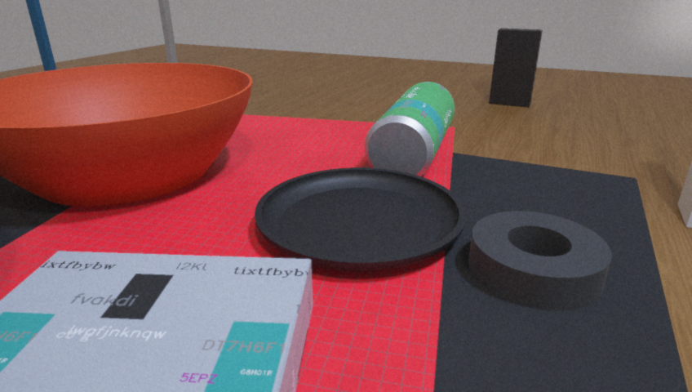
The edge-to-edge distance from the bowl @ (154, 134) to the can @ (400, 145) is 94 mm.
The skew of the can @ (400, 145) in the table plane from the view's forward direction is 19°.
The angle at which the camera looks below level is 25°.
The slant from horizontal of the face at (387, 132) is 90°.
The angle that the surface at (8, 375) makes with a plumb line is 90°.
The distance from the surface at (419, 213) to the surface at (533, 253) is 75 mm.
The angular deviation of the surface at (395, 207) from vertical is 90°.
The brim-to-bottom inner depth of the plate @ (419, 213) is 10 mm.
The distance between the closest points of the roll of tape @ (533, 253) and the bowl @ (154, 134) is 182 mm.
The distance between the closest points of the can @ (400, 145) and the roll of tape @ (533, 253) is 83 mm.
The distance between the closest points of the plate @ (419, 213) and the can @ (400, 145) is 5 mm.
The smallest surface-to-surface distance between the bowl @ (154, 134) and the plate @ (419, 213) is 56 mm.
